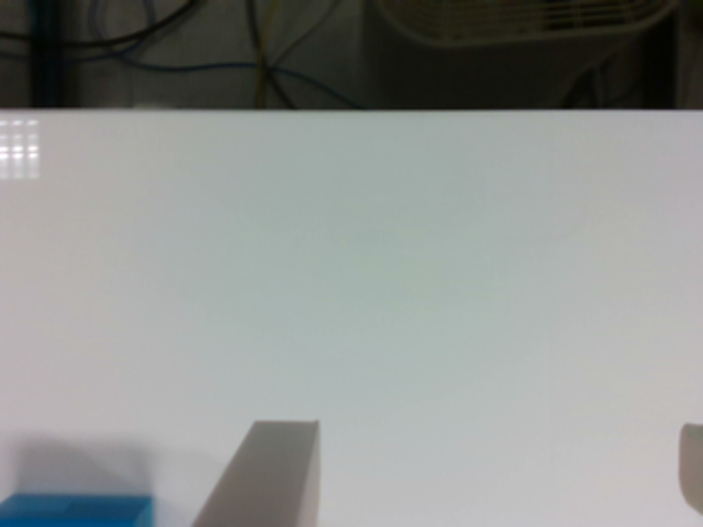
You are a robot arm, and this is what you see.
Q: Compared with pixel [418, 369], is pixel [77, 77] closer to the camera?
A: Nope.
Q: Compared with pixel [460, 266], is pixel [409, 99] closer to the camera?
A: Nope.
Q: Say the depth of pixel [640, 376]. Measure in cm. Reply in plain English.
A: I'd say 33.8 cm.
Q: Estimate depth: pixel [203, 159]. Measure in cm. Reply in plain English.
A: The camera is 33.4 cm from pixel [203, 159].
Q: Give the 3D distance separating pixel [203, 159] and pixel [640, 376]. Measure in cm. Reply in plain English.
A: ~24.2 cm
